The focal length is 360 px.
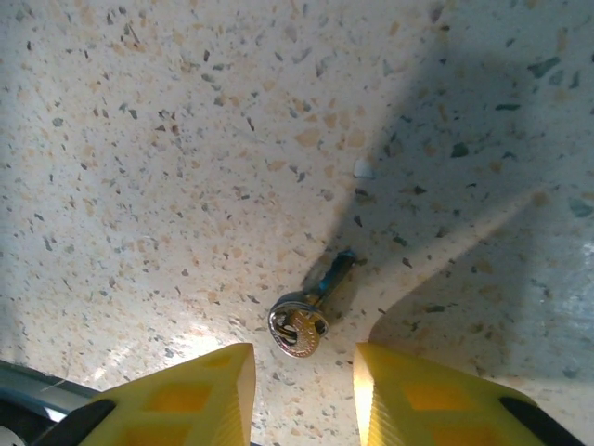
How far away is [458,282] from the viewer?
0.077 metres

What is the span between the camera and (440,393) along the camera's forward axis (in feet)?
0.234

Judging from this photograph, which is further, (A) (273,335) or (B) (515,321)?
(A) (273,335)

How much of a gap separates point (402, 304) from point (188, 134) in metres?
0.066

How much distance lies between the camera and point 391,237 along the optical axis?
0.260 ft

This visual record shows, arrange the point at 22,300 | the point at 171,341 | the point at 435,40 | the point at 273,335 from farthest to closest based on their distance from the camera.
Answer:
the point at 22,300 > the point at 171,341 > the point at 273,335 > the point at 435,40

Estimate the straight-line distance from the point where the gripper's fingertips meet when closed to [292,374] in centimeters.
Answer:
1.6

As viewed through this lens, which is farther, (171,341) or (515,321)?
(171,341)

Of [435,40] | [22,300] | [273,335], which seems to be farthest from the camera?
[22,300]

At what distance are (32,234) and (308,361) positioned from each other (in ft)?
0.356

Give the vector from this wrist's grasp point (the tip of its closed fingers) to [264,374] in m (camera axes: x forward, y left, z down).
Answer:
(0.017, 0.012, 0.011)

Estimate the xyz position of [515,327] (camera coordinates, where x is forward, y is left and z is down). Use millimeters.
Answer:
(76, -46, 21)

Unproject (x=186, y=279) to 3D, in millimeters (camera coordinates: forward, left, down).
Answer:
(108, 33, 16)

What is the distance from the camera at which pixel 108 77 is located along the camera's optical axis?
0.092m

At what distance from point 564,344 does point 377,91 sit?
6.4 cm

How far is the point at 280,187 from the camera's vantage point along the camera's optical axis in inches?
3.35

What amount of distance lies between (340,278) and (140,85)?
0.068 m

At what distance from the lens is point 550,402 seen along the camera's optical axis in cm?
7.9

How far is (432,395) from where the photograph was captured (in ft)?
0.238

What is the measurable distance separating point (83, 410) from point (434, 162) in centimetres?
7.8

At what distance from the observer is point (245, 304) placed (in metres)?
0.103

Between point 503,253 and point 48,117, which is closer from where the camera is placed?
point 503,253

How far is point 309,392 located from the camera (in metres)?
0.106

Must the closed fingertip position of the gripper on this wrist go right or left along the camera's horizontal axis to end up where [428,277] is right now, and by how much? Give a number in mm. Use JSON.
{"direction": "right", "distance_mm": 27}

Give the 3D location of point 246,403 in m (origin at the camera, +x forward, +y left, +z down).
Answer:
(0.082, 0.012, 0.040)

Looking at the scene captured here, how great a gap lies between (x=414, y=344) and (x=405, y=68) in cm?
6.1

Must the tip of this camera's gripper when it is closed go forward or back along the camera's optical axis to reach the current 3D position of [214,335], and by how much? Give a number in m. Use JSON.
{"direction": "forward", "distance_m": 0.019}
